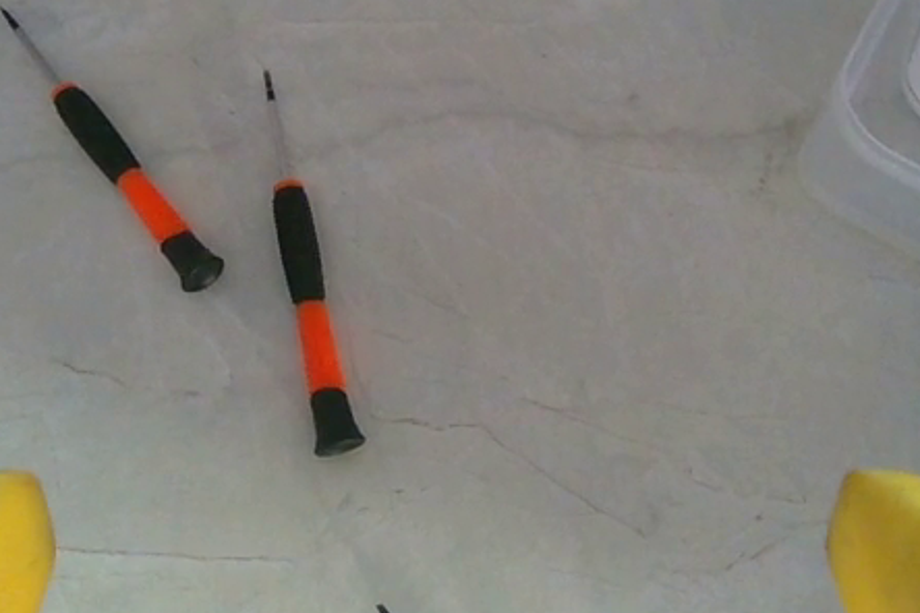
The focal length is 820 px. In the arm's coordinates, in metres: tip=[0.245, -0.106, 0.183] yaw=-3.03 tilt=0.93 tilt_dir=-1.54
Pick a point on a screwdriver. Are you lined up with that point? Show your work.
Screwdriver: at (295, 228)
Spot straight below the gripper: (381, 585)
Offset right in the picture ~ -0.032 m
Offset up in the picture ~ 0.110 m
Picture right, in the arm's axes = (cos(yaw), sin(yaw)) = (cos(-3.03), sin(-3.03)) = (-0.994, -0.111)
Picture up, in the arm's axes = (-sin(yaw), cos(yaw)) = (0.111, -0.994)
Move = offset right * picture right + offset up * picture up = -0.032 * (-0.994, -0.111) + 0.110 * (0.111, -0.994) = (0.044, -0.106) m
New position = tip + move = (0.245, -0.106) + (0.044, -0.106) = (0.289, -0.212) m
Distance to move = sqrt(0.044**2 + (-0.106)**2) = 0.115 m
Lined up (within 0.02 m)? 0.115 >= 0.02, so no
